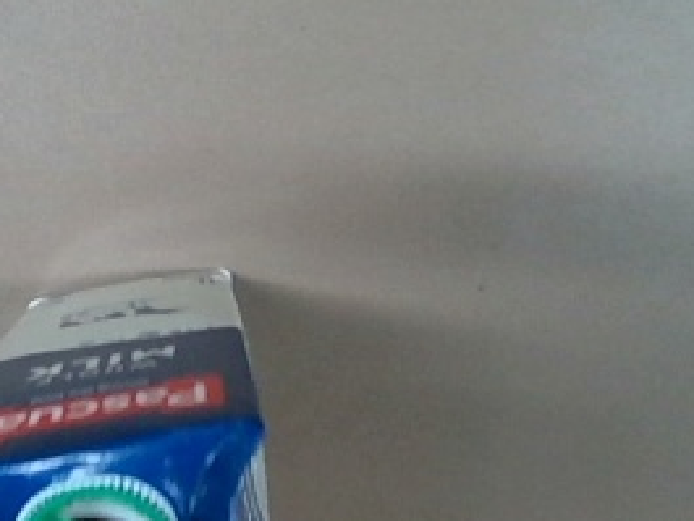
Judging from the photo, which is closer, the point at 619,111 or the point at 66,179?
the point at 66,179

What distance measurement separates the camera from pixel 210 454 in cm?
18.5

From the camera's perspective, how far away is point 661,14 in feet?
1.258

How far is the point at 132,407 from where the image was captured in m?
0.206

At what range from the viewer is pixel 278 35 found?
36.3 cm

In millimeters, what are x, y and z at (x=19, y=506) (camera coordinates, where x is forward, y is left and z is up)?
(181, 61, -46)

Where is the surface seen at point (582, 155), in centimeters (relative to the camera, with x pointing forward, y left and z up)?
(38.7, -8.3, 3.7)

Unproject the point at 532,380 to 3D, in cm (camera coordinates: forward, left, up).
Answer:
(39.7, -6.8, -4.6)

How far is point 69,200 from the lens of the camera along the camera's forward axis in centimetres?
35.9

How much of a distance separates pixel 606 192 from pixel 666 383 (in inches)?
3.06

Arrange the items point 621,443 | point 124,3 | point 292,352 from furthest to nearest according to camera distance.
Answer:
point 621,443, point 292,352, point 124,3

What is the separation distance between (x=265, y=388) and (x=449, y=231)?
0.291ft

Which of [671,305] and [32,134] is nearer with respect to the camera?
[32,134]

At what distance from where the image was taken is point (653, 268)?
39.8 cm

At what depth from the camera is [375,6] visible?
367 mm

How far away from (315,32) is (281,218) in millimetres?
66

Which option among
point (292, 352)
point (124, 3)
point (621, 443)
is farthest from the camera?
point (621, 443)

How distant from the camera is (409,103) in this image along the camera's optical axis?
0.374 m

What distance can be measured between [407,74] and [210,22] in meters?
0.072

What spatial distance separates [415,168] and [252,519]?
0.204 metres

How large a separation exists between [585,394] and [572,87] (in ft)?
0.374

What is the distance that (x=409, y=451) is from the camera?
394 mm

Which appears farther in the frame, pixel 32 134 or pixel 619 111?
pixel 619 111
